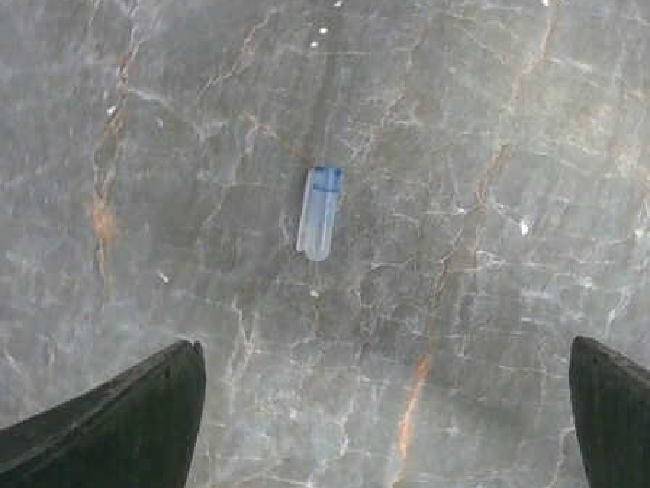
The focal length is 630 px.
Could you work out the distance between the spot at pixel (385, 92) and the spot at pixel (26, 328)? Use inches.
It comes to 8.0 in.

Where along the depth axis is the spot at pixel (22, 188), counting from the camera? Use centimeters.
The camera is 30.4 cm from the spot at pixel (22, 188).

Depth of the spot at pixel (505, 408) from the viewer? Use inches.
Depth: 12.2 in.

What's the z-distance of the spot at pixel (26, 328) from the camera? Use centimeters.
Roughly 31.2 cm from the viewpoint.

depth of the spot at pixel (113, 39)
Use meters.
0.294 m or so.

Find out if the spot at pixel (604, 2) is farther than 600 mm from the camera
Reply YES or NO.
NO.

